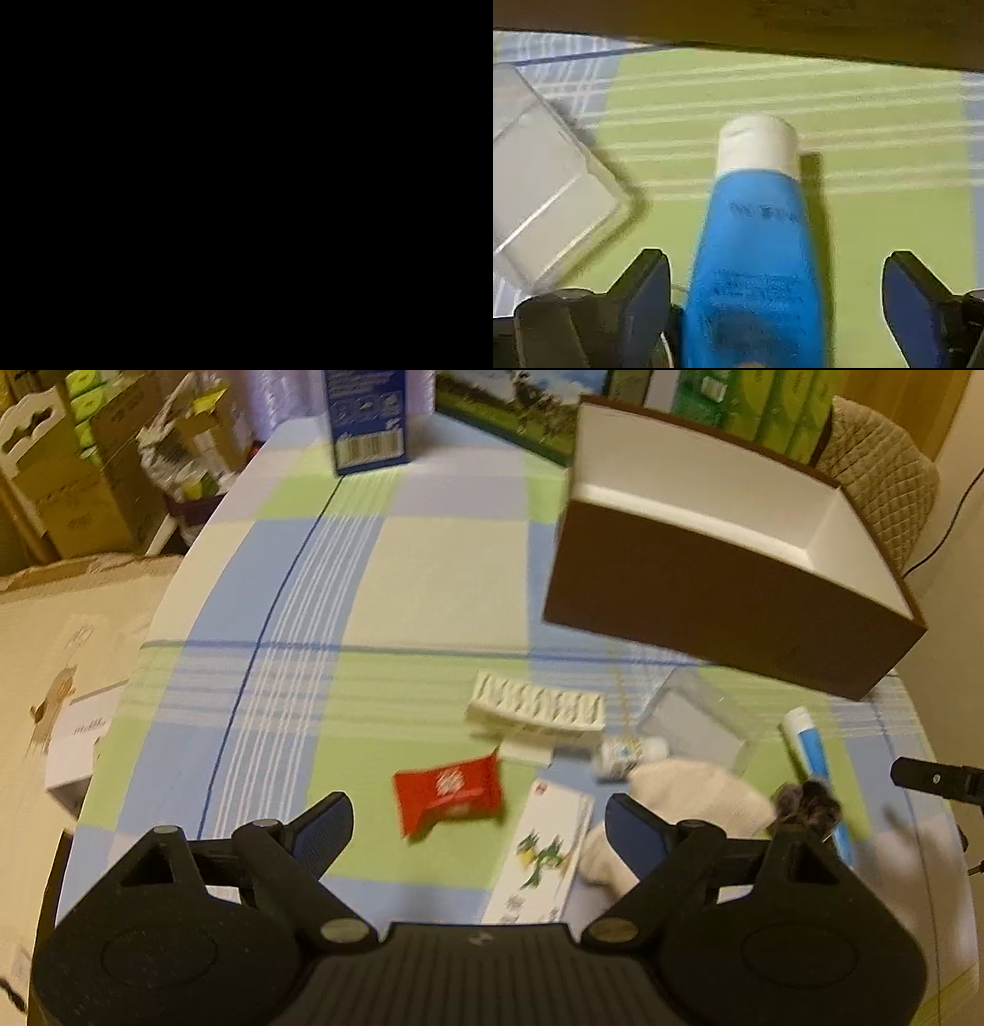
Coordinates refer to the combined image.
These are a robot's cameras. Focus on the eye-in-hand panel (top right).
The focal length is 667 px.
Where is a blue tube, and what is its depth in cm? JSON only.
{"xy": [752, 274], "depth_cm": 18.7}
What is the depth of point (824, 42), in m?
0.254
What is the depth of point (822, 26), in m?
0.245
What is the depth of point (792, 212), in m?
0.202
